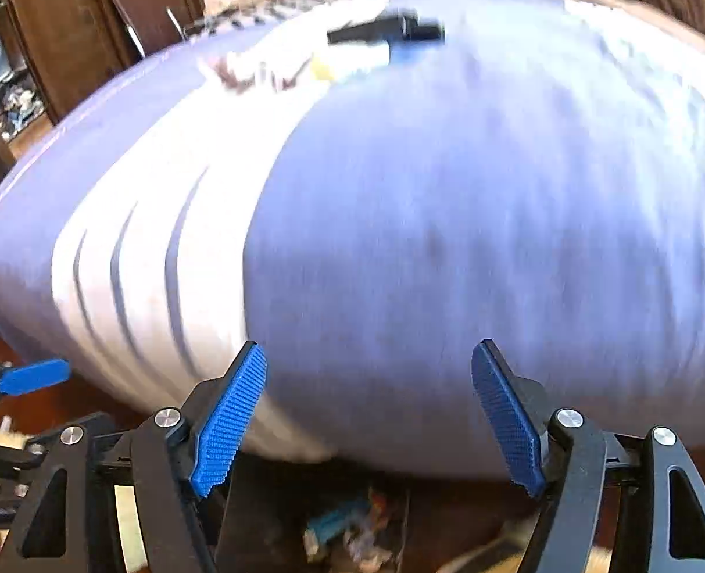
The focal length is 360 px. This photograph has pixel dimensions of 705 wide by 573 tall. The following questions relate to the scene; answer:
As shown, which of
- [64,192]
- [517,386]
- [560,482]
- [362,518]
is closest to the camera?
[560,482]

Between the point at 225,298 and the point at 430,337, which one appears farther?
the point at 225,298

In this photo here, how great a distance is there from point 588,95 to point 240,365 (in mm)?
279

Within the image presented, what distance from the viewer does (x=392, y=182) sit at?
16.5 centimetres

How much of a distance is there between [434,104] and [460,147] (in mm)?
55

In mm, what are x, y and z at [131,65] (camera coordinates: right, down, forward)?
(-1087, -1033, 1235)

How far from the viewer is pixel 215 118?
0.896ft

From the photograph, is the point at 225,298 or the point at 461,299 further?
the point at 225,298

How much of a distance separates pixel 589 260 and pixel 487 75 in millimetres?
180

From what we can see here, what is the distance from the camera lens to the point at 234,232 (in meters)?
0.170

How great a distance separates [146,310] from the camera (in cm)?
18.6

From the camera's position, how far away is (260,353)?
0.114 m

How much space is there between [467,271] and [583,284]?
0.052 meters

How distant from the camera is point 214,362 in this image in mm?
181

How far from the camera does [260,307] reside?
0.163 m

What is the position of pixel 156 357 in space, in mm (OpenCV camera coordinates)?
(-124, 47, 200)

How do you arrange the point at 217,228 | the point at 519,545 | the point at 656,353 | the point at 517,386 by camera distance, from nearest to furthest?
the point at 517,386, the point at 656,353, the point at 217,228, the point at 519,545

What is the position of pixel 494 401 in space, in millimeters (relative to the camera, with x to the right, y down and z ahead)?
(39, 33, 92)

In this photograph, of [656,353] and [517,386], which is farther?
[656,353]

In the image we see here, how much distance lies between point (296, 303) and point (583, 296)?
125 millimetres

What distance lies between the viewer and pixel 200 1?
1.518 metres

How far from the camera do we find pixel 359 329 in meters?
0.152

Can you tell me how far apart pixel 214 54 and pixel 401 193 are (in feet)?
1.998
